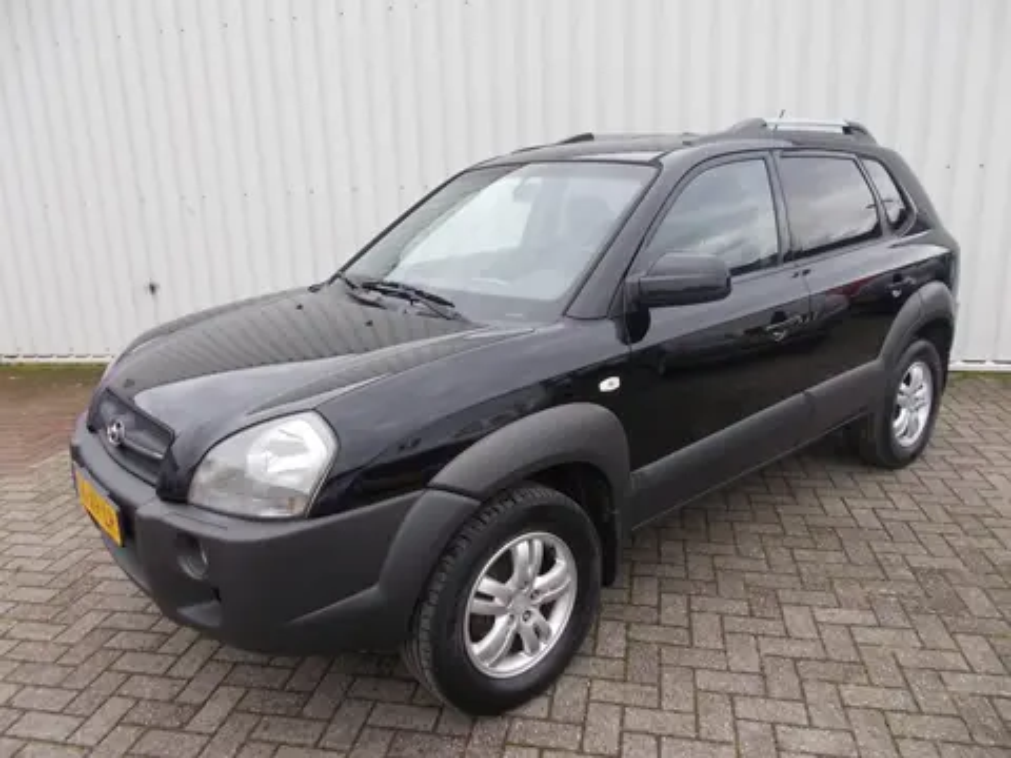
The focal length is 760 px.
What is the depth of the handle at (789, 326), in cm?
283.7
